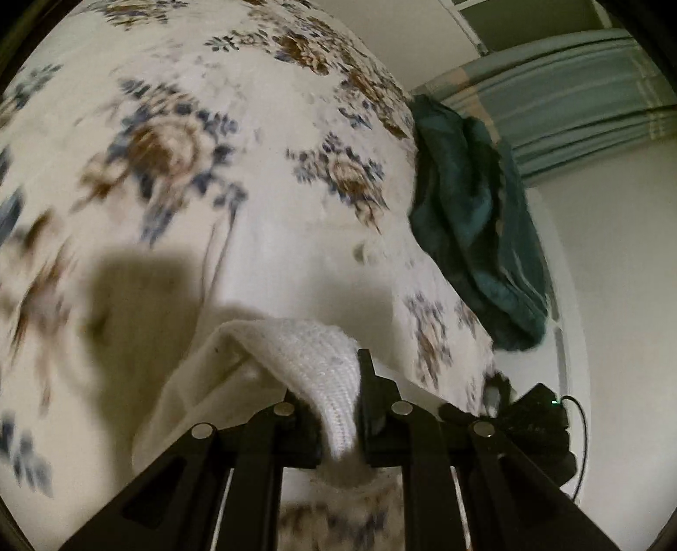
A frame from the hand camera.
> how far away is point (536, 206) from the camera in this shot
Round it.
123 cm
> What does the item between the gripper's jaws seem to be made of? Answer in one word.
Fabric
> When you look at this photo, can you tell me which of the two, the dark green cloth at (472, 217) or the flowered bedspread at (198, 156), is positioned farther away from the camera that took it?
the dark green cloth
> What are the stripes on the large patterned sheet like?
It has flowers on it, not stripes.
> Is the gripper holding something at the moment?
Yes, a whitish cloth item.
